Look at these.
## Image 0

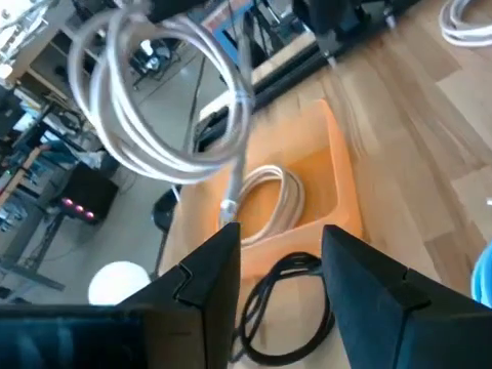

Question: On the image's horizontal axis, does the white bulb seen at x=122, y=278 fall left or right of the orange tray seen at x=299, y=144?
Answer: left

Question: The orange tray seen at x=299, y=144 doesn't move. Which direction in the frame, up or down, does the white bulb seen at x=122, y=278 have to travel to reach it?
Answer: up

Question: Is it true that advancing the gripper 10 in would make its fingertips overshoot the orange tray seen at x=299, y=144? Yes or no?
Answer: no

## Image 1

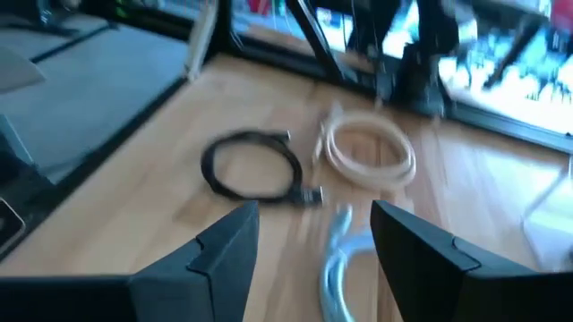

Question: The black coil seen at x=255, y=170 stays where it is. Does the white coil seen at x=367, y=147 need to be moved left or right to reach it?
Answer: left

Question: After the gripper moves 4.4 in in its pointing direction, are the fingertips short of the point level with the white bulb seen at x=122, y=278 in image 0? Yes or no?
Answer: yes

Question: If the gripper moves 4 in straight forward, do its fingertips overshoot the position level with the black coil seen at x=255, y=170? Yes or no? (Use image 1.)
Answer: no

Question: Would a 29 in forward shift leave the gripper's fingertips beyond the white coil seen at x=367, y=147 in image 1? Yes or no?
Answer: yes

